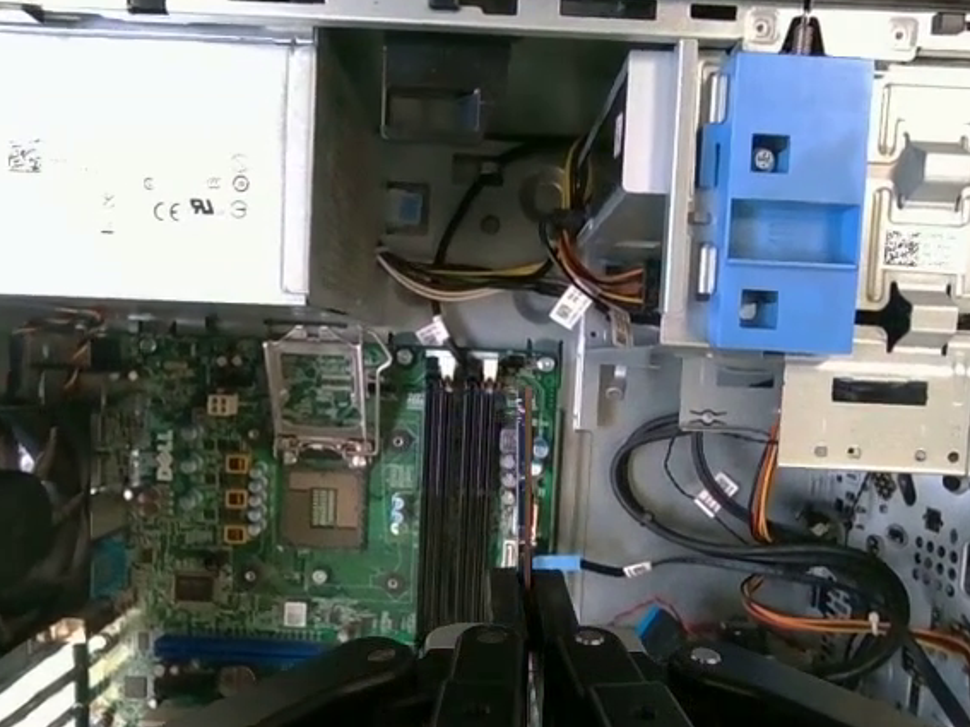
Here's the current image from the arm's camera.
### Hey, how wide's the blue drive bracket? Round it.
Roughly 2 inches

### Quick question, how long is the blue drive bracket? Round it.
Roughly 3 inches

